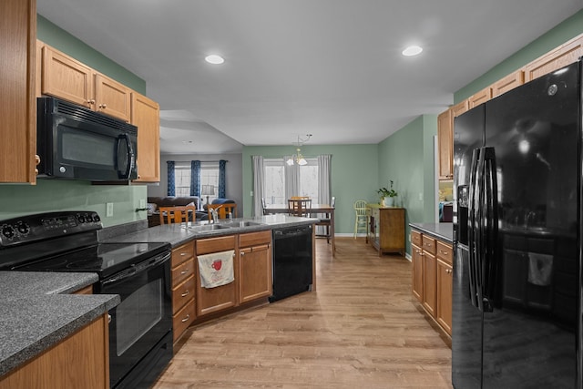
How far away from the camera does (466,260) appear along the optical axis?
5.21 feet

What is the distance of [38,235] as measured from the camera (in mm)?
1779

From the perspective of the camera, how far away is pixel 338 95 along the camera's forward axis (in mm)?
3965

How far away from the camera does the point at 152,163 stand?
9.05ft

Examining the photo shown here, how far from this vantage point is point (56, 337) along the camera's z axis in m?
0.88

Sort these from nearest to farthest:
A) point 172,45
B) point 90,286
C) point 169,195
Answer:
point 90,286
point 172,45
point 169,195

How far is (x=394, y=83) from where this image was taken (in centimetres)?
351

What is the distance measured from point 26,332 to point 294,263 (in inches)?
113

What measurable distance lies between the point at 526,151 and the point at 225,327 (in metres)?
2.61

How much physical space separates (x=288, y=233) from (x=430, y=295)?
1.55 meters

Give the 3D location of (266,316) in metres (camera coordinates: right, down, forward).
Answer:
(-0.25, 1.21, 3.06)

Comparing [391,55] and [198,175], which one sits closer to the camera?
[391,55]

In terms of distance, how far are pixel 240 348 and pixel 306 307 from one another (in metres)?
1.00

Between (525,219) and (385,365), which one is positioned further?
(385,365)

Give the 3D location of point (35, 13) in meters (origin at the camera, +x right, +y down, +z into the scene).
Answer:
(-1.07, -0.76, 1.29)

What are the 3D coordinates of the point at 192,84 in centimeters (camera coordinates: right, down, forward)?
(-112, -125, 350)

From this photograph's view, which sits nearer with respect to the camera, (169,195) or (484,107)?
(484,107)

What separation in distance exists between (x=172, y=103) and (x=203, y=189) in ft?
19.9

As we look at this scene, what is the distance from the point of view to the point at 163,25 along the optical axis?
7.39 ft

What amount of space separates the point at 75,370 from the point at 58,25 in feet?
7.98

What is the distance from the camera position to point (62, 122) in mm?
1699

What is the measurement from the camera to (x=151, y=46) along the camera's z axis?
258 centimetres

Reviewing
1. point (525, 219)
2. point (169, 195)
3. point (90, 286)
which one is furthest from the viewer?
point (169, 195)
